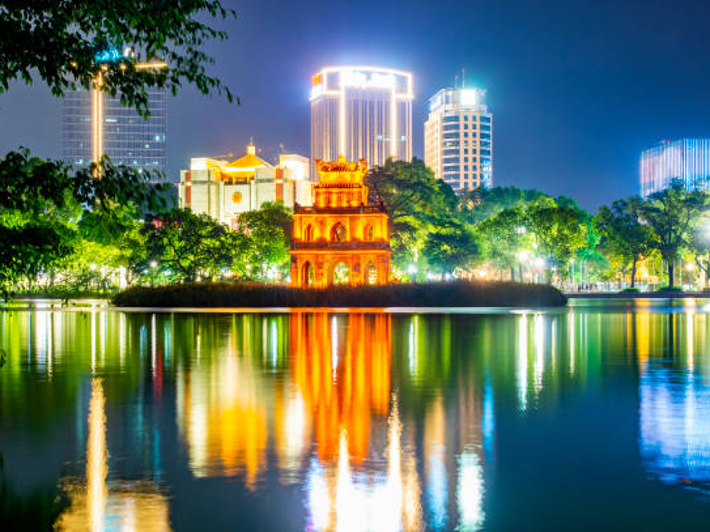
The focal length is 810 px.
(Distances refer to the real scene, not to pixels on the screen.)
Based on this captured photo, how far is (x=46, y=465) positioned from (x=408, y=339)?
67.4 ft

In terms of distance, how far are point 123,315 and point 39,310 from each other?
36.7 ft

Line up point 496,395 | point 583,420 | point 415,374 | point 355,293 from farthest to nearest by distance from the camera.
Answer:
point 355,293 > point 415,374 > point 496,395 > point 583,420

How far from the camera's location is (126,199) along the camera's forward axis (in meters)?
9.68

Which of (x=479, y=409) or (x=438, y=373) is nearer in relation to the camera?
(x=479, y=409)

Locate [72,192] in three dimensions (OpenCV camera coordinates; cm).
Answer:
(-341, -88, 978)

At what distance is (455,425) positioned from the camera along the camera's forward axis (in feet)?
39.8

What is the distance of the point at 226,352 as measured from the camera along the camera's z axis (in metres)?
24.6

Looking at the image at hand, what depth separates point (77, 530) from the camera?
7.32 m

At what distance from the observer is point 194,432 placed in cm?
1177

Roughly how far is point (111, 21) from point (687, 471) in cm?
844

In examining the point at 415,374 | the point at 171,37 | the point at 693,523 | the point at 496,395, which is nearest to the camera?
the point at 693,523

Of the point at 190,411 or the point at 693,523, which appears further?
the point at 190,411

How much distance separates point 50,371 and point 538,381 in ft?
37.5

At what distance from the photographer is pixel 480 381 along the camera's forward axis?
57.1 feet

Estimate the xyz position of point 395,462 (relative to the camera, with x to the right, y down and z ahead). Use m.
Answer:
(0.49, 2.35, 9.71)

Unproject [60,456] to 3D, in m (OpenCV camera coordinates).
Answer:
(-3.69, 2.39, 10.16)

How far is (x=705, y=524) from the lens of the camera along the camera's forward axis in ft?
24.3

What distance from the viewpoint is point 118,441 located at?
11112 mm

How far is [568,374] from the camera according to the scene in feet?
61.6

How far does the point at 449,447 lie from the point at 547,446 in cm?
134

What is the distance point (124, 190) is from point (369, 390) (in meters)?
7.68

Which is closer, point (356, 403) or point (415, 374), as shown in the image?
point (356, 403)
